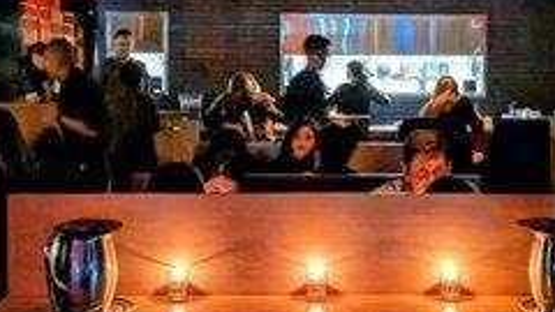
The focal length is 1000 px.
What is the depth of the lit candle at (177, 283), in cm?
267.8
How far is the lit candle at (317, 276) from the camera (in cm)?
268.7
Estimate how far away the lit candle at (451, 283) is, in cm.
269.5
